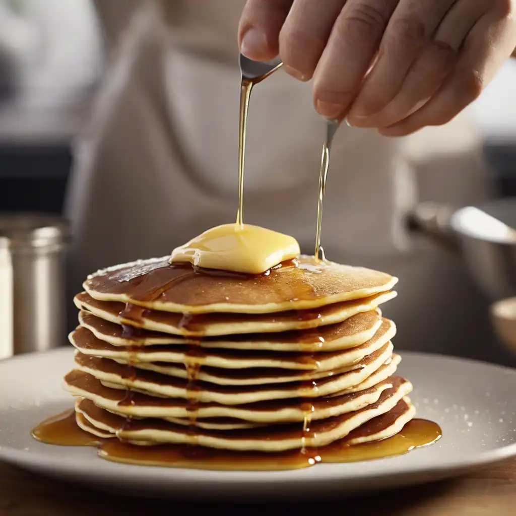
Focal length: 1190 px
The longest side of the melting butter is approximately 5.0cm.
Taking its longest dimension, the pancake at (237,360) measures about 12.0cm.
The length of the top pancake at (236,286) is about 11.8cm.
